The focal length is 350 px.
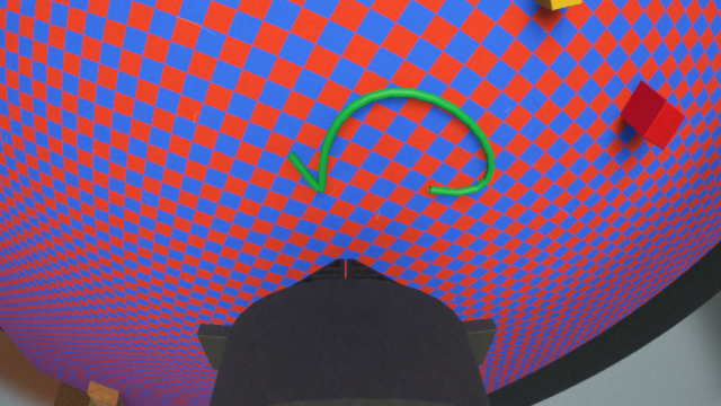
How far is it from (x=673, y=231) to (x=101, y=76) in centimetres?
61.9

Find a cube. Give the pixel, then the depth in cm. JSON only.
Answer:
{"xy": [652, 115], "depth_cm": 18.9}

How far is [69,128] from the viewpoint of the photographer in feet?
0.696

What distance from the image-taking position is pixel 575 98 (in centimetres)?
21.6

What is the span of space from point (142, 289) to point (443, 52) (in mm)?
407

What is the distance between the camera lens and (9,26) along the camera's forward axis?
14.5 centimetres

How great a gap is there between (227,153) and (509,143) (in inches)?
8.17

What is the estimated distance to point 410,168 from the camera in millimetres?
258

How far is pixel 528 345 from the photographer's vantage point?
0.519 m

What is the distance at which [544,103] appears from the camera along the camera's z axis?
220 millimetres

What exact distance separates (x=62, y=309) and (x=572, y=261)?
75.1cm

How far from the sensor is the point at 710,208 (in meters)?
0.308

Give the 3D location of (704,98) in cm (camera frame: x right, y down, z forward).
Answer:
(31.7, -9.6, 20.5)

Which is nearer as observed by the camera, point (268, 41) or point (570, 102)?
point (268, 41)

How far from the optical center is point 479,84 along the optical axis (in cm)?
21.1

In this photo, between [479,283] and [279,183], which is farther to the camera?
[479,283]

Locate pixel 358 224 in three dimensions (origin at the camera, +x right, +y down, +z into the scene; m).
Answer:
(-0.001, 0.018, 0.297)
